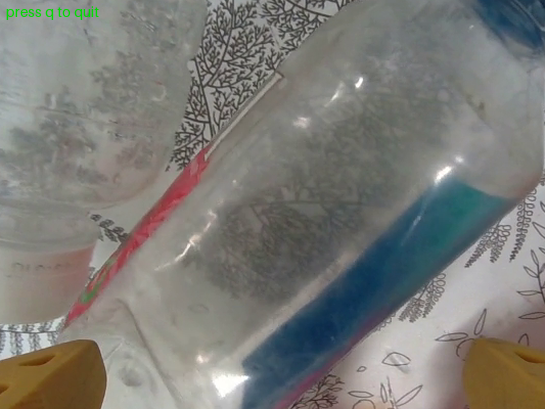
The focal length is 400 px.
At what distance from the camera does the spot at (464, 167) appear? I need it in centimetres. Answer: 8.8cm
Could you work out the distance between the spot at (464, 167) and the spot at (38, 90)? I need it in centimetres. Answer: 13.0cm
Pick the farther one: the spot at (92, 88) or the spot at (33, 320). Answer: the spot at (92, 88)
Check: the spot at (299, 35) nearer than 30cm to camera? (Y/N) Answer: Y
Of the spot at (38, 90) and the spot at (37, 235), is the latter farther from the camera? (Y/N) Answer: N
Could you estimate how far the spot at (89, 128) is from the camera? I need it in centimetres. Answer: 13.2cm
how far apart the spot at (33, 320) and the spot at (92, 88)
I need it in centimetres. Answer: 7.2cm
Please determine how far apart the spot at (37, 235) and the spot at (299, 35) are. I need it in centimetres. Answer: 9.1cm
